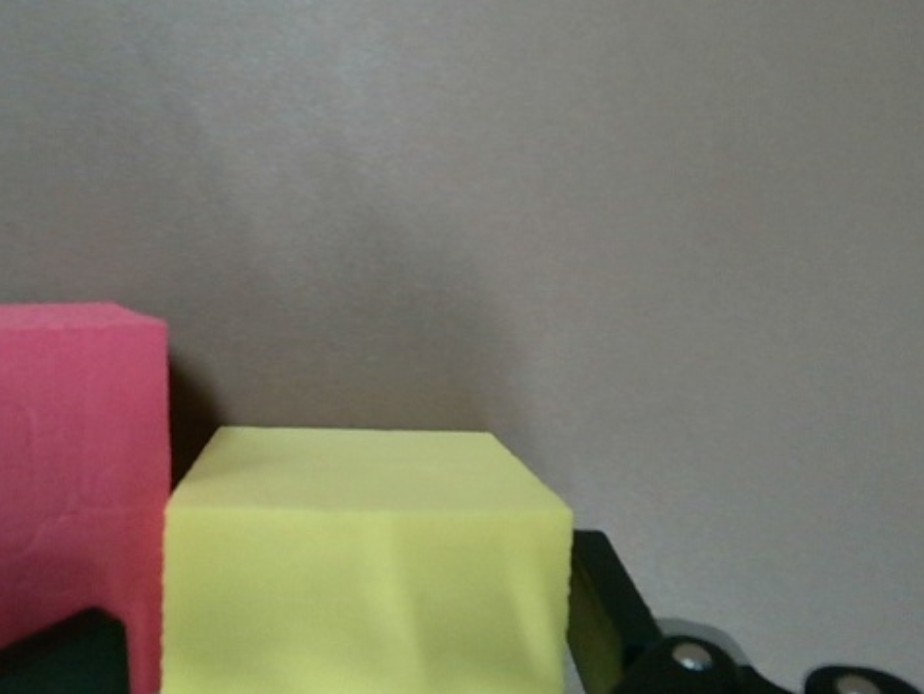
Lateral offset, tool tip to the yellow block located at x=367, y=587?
Compared with the fingertips, the yellow block located at x=367, y=587 sits off to the side by 0.3 in right.
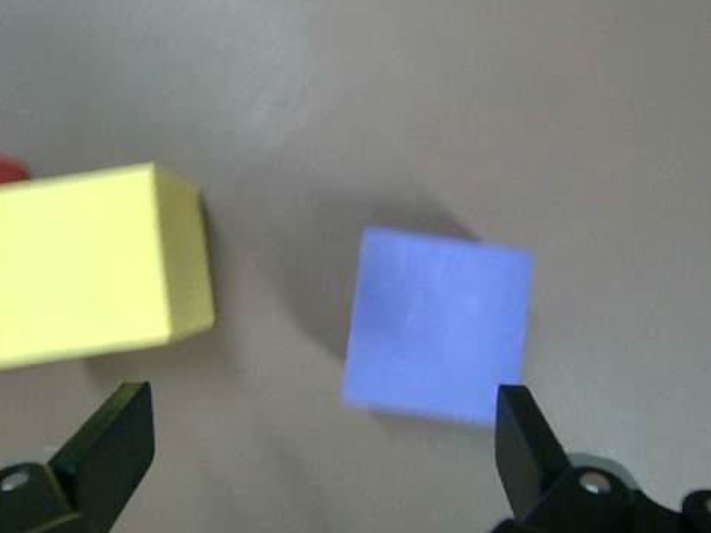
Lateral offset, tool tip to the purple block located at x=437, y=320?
Compared with the fingertips, the purple block located at x=437, y=320 sits off to the side by 1.4 in right.
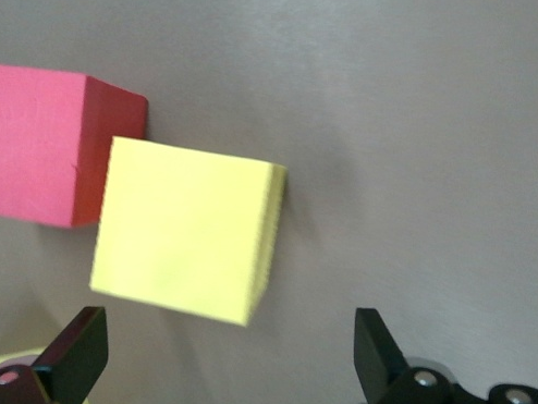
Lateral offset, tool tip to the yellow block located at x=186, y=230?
Compared with the fingertips, the yellow block located at x=186, y=230 sits off to the side by 0.6 in left.
